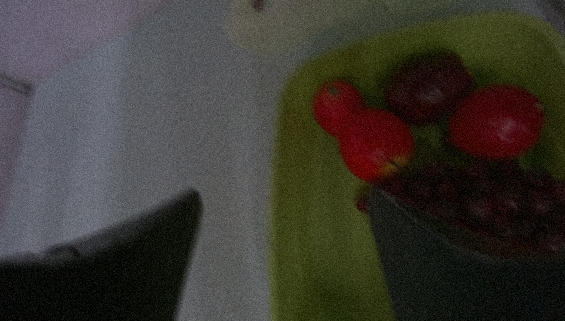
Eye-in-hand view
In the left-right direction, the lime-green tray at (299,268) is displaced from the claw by 0.7 inches to the right.
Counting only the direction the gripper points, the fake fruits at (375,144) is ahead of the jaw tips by 4.8 inches.
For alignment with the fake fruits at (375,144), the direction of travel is right.
